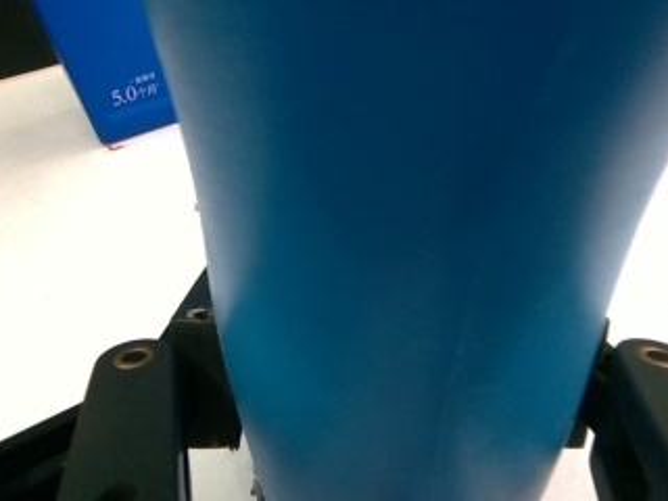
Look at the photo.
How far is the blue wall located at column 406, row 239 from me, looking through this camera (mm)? 46 mm
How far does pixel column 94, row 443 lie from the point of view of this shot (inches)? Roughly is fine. 2 in
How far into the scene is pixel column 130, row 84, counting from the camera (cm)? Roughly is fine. 31 cm
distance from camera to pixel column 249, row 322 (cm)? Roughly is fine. 6 cm
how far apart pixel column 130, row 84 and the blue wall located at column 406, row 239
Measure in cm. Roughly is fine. 32 cm
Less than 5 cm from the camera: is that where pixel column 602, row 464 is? no
